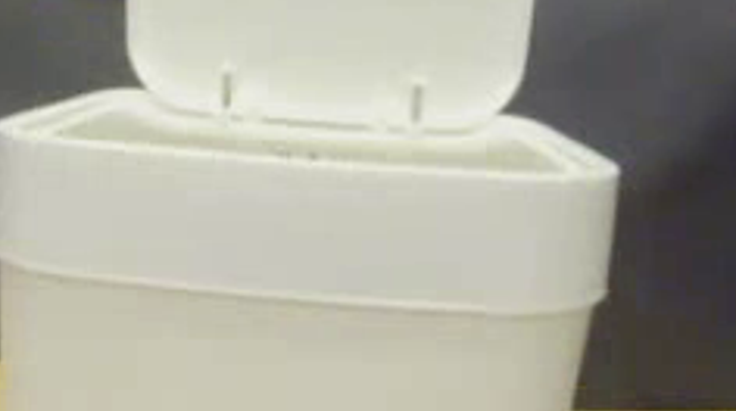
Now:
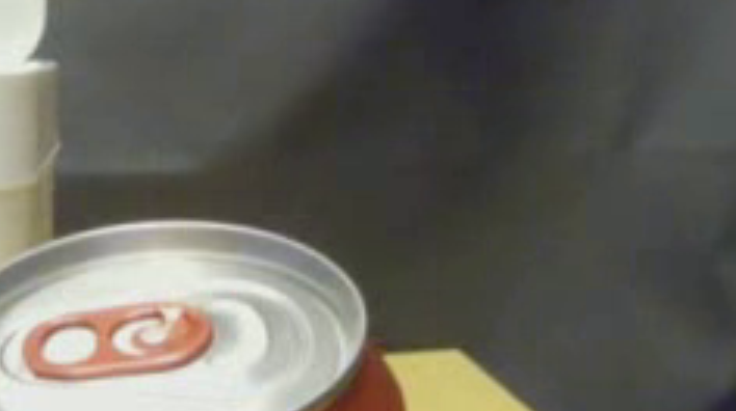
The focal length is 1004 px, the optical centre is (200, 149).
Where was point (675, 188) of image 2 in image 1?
out of view
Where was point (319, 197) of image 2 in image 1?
[694, 247]
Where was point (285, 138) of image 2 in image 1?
[669, 183]
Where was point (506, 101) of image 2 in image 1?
out of view
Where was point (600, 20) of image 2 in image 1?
out of view
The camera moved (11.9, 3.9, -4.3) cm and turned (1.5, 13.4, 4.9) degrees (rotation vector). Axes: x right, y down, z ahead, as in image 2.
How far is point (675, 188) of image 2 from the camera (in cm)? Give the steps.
Match in image 1: out of view, so can't triangulate
Depth: about 82.0 cm
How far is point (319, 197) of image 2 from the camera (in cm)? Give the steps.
Match in image 1: (694, 247)
Lens distortion: too large to triangulate
Depth: about 82.8 cm
